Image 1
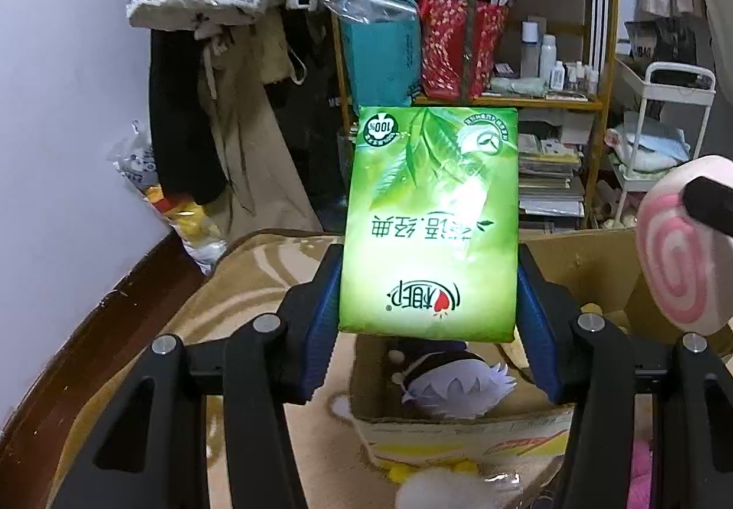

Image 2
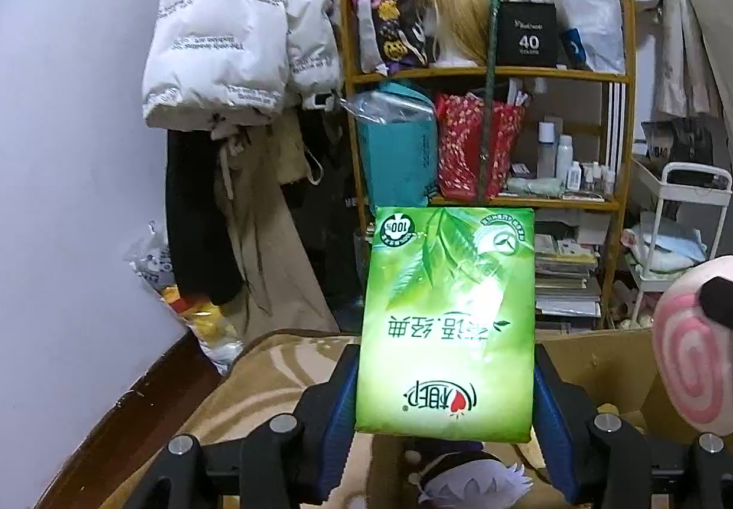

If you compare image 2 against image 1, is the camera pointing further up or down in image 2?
up
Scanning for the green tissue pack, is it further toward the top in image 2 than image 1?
no
